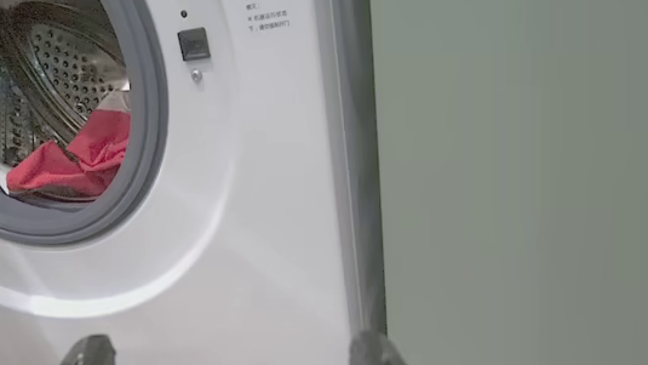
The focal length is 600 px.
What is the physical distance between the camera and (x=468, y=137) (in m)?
0.490

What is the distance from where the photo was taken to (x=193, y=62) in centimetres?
50.3

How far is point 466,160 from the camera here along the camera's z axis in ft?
1.631

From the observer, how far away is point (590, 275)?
52.3 centimetres

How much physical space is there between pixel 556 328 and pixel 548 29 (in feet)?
0.840

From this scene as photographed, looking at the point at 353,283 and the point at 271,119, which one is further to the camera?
the point at 353,283

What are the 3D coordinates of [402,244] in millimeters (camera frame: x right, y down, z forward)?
(69, 55, 533)

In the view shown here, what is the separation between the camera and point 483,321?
0.555m

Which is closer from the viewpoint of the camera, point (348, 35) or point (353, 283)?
point (348, 35)

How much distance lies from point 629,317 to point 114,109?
1.772ft

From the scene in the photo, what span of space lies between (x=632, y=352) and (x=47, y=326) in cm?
59.8

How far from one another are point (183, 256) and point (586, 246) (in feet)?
1.162

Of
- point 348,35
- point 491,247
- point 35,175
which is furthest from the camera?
point 35,175

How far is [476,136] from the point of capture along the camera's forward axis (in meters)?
0.488

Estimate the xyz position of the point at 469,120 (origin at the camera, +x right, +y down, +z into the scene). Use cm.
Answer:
(10.7, -4.3, 48.5)

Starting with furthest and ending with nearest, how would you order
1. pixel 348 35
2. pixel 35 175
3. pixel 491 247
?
pixel 35 175 > pixel 491 247 > pixel 348 35

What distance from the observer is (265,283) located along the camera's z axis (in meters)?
0.557

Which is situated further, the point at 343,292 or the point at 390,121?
the point at 343,292

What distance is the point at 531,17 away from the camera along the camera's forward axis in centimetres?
45.1

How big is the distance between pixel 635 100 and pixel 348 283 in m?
0.254

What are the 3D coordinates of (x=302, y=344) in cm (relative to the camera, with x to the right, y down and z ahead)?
(-1.9, 16.2, 58.1)

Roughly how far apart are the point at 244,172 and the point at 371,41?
0.463ft

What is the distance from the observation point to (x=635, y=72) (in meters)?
0.457
